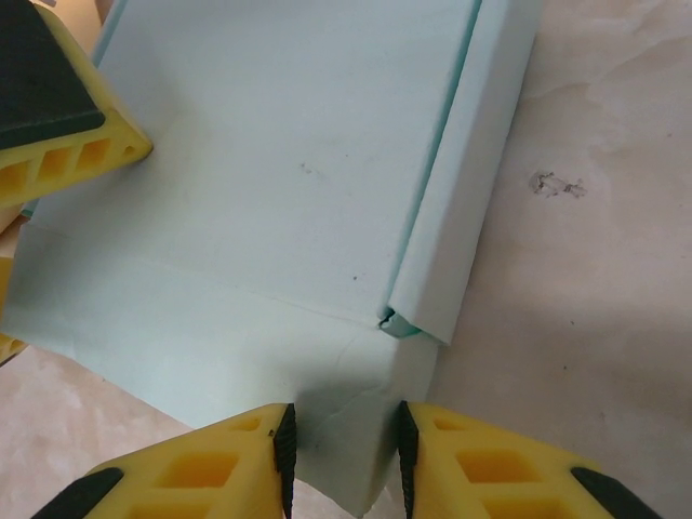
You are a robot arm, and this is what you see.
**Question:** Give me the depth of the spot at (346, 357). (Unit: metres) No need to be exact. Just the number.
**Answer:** 0.09

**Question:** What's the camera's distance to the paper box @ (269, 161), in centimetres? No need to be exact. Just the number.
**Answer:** 11

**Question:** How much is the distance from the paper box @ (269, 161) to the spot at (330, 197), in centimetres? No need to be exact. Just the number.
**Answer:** 2

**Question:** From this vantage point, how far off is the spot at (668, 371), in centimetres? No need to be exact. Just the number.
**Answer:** 9

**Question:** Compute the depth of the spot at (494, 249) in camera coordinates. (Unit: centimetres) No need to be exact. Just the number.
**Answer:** 12

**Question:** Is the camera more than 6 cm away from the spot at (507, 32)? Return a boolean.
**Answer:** true

